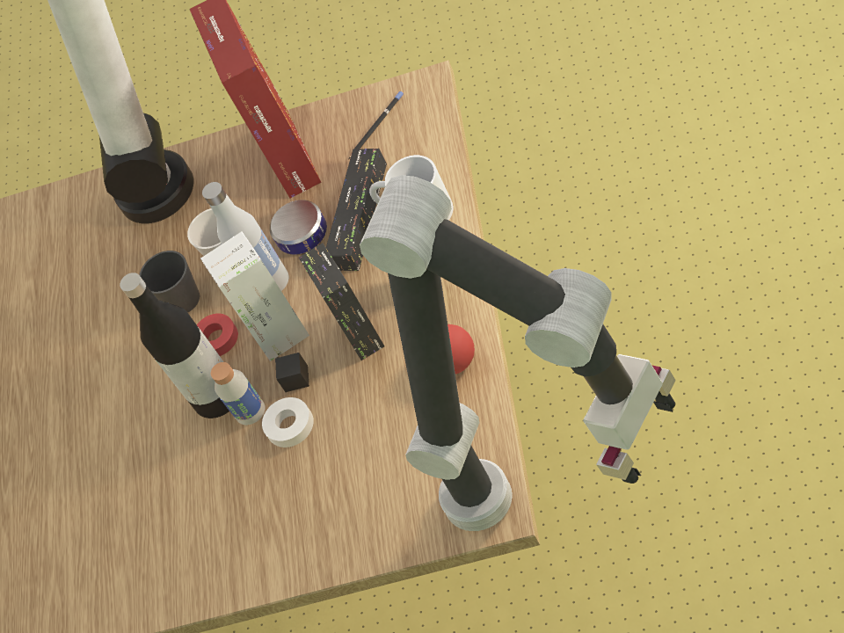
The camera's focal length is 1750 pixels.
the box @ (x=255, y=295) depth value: 2.49m
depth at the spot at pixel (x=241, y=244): 2.47m
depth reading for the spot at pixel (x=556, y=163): 3.52m
